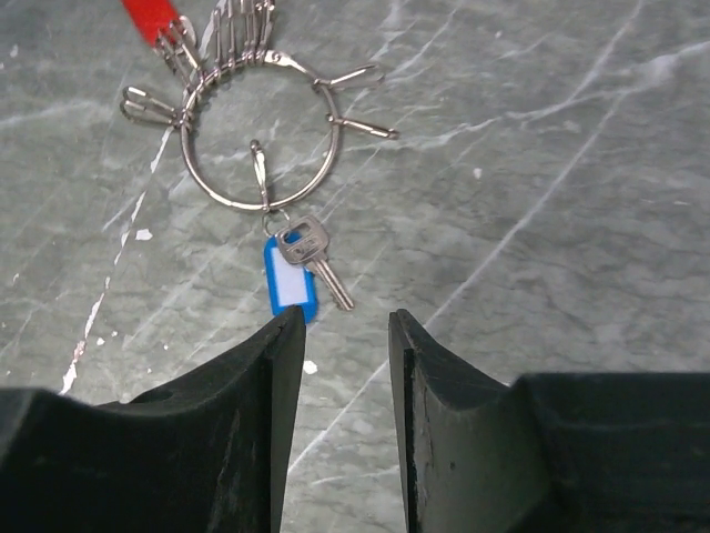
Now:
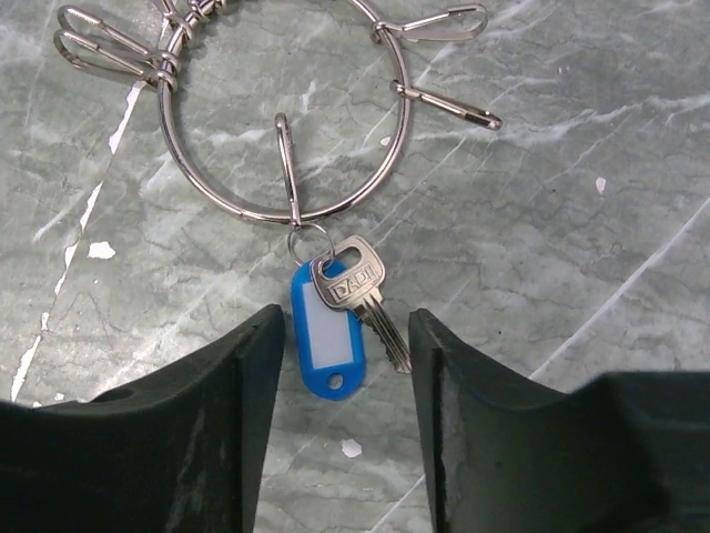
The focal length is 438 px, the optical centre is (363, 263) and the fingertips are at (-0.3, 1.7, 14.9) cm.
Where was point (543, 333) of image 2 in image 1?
[444, 279]
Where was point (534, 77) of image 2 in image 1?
[423, 105]
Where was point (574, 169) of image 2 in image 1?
[457, 163]
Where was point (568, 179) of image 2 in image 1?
[453, 170]
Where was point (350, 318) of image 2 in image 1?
[305, 272]
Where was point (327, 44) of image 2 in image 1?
[286, 96]
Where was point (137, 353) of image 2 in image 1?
[164, 302]
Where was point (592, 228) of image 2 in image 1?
[474, 203]
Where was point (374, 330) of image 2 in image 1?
[322, 281]
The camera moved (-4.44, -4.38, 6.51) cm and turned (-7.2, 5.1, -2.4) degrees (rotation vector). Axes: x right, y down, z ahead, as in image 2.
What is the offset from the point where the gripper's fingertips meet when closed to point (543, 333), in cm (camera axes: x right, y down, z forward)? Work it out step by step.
Match in image 1: (444, 279)
Lens distortion: small
With the camera's turn undone = (444, 279) rotated by (7.2, -5.1, 2.4) degrees = (405, 227)
Parallax in x = 405 − 543 = -138 px
Pixels from centre = 405 − 363 = 42 px
Depth = (focal length × move right − pixels from centre × move ahead) ÷ parallax = (438 × (-4.44) − 42 × 6.51) ÷ (-138) = (-1944.72 − 273.42) ÷ (-138) = -2218.14 ÷ (-138) = 16.1 cm
Right of the camera = (x − centre x) × depth ÷ focal length = (543 − 363) × 16.1 ÷ 438 = 6.6 cm
Down from the camera = (y − centre y) × depth ÷ focal length = (333 − 263) × 16.1 ÷ 438 = 2.6 cm
From the fingertips = (right, down, depth) − fingertips = (6.6, 2.6, 16.1) − (-0.3, 1.7, 14.9) = (6.9, 0.9, 1.2) cm
Would the fingertips close on that exact spot? no
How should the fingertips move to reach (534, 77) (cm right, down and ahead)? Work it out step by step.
Match in image 1: (423, 105)
Lens distortion: small
With the camera's turn undone = (423, 105) rotated by (7.2, -5.1, 2.4) degrees = (394, 43)
Parallax in x = 394 − 534 = -140 px
Pixels from centre = 394 − 363 = 31 px
Depth = (focal length × move right − pixels from centre × move ahead) ÷ parallax = (438 × (-4.44) − 31 × 6.51) ÷ (-140) = (-1944.72 − 201.81) ÷ (-140) = -2146.53 ÷ (-140) = 15.3 cm
Right of the camera = (x − centre x) × depth ÷ focal length = (534 − 363) × 15.3 ÷ 438 = 6.0 cm
Down from the camera = (y − centre y) × depth ÷ focal length = (77 − 263) × 15.3 ÷ 438 = -6.5 cm
From the fingertips = (right, down, depth) − fingertips = (6.0, -6.5, 15.3) − (-0.3, 1.7, 14.9) = (6.3, -8.2, 0.4) cm
Would the fingertips close on that exact spot? no
